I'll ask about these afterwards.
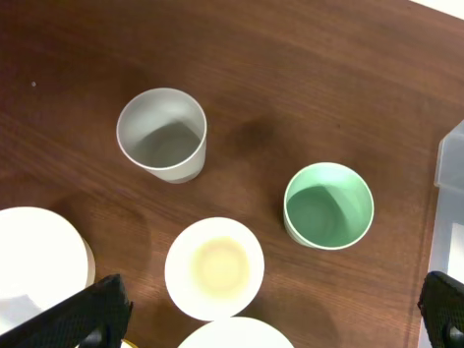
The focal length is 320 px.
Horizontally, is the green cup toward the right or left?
right
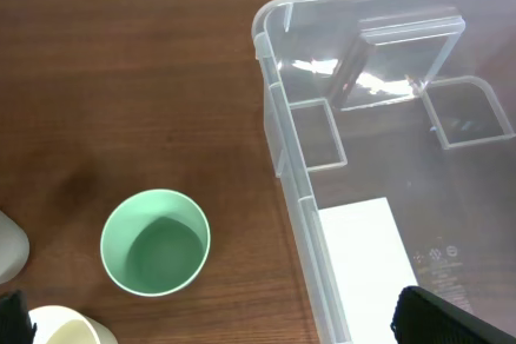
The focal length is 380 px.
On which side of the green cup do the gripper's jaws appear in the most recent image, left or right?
right
